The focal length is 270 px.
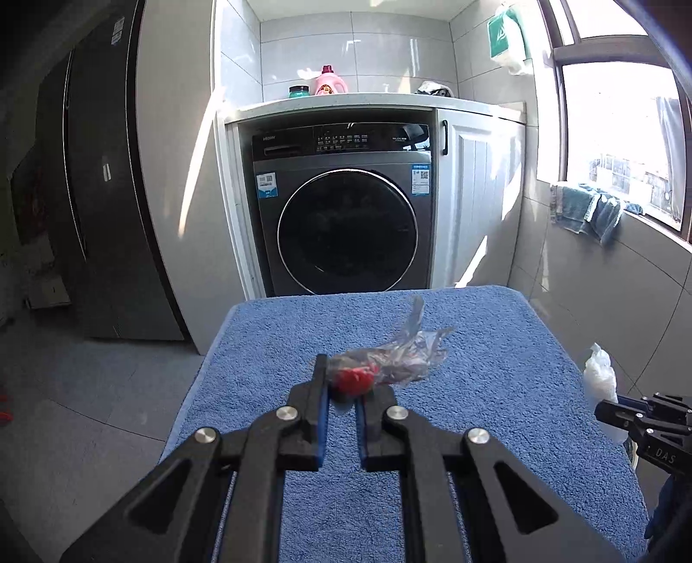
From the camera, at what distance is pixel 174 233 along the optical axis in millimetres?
784

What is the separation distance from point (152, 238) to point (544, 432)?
1.207 m

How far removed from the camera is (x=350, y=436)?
0.261 metres

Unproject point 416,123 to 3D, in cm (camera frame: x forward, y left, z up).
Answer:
(73.1, -24.7, 55.9)

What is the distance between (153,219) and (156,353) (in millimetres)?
706

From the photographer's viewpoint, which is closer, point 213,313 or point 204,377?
point 204,377

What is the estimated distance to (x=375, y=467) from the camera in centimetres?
6.6

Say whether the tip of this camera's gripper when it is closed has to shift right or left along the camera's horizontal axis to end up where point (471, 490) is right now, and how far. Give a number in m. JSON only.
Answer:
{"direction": "right", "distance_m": 0.034}

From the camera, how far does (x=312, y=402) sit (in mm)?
83

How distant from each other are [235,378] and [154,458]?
0.742 metres

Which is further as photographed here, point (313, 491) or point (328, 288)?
point (328, 288)

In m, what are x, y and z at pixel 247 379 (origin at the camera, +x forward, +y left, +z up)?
(0.338, 0.132, -0.121)

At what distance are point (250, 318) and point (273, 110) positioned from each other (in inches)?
26.49

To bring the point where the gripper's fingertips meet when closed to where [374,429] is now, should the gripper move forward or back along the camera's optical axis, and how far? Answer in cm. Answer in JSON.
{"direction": "back", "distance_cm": 5.5}

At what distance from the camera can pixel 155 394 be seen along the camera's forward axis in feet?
2.836

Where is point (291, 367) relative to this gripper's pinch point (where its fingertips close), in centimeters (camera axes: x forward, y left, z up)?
(22.9, 7.1, -7.1)

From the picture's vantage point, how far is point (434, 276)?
102.5cm

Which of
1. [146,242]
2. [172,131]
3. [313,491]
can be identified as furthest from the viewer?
[146,242]

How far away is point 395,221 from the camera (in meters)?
0.849

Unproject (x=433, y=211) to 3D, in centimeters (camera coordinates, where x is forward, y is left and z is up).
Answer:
(88.0, -32.7, 28.9)

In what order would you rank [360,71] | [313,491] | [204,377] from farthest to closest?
[360,71]
[204,377]
[313,491]

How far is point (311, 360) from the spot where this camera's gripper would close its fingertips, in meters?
0.252

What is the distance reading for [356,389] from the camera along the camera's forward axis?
0.092m

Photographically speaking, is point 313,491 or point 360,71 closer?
point 313,491

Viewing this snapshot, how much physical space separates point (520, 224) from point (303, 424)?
1177 millimetres

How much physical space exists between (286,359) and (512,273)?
1076 millimetres

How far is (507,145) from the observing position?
750mm
